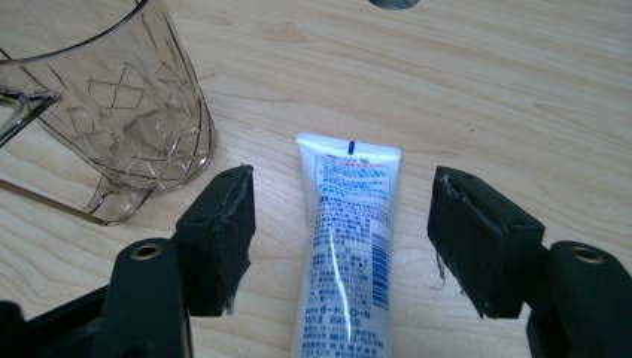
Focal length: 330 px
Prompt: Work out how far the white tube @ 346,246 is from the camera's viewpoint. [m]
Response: 0.137

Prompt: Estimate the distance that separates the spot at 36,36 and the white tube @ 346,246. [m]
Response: 0.312

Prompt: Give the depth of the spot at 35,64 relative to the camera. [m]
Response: 0.103

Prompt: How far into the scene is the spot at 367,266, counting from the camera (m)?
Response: 0.134

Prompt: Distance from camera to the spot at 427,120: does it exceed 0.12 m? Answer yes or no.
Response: Yes.

